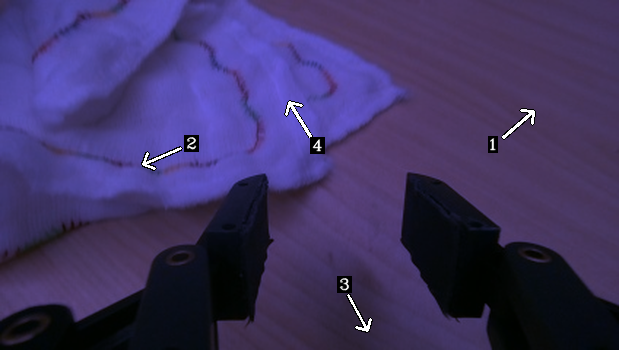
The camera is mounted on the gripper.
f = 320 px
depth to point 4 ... 0.162 m
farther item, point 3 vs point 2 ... Point 2
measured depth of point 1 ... 0.178 m
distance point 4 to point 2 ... 0.074 m
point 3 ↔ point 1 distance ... 0.155 m
